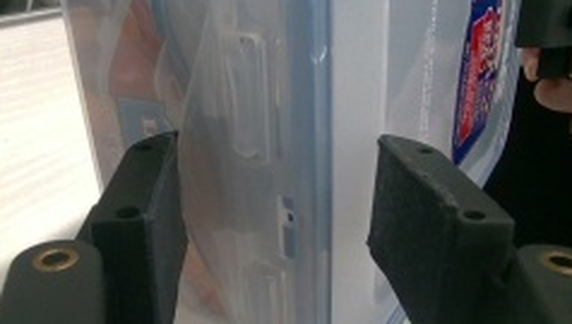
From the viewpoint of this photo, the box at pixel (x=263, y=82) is 10.5 centimetres away.
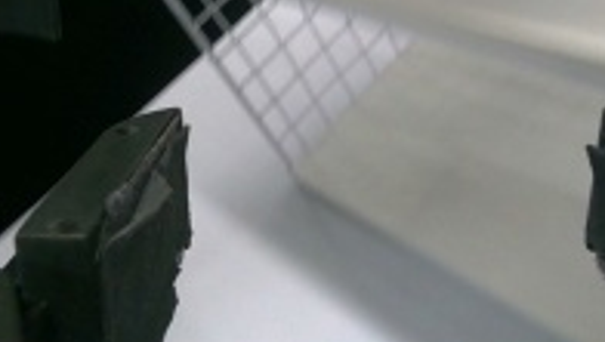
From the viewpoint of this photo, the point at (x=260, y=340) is 39.5 centimetres away.
